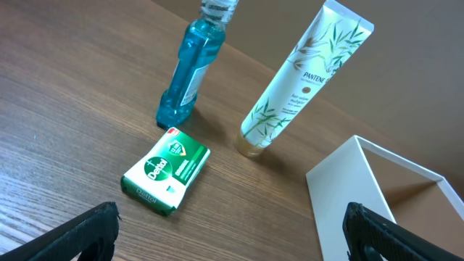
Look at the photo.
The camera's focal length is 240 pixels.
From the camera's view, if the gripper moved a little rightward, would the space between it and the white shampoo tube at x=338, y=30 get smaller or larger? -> smaller
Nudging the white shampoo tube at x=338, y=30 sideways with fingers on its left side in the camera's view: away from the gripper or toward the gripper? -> away from the gripper
